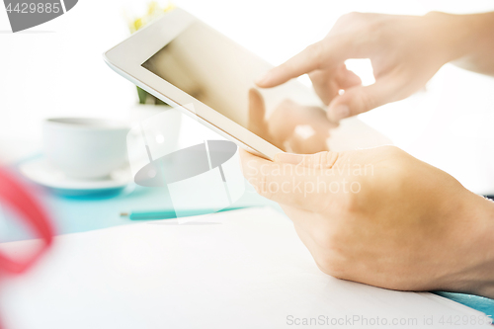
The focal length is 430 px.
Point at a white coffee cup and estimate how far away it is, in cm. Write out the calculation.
Pixel: (85, 146)
Edges: (43, 140), (125, 151)
Apparent size = √((125 - 43)² + (151 - 140)²) = 83 px
Physical size ≈ 8.6 cm
Depth = focal length × physical size / apparent size = 430 × 8.6 / 83 = 44.6 cm
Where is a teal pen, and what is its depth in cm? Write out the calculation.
Pixel: (171, 213)
Edges: (122, 216), (248, 206)
Apparent size = √((248 - 122)² + (216 - 206)²) = 126 px
Physical size ≈ 12.8 cm
Depth = focal length × physical size / apparent size = 430 × 12.8 / 126 = 43.7 cm
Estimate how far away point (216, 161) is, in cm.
50.5
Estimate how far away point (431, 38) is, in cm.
43.2
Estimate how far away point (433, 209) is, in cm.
26.8
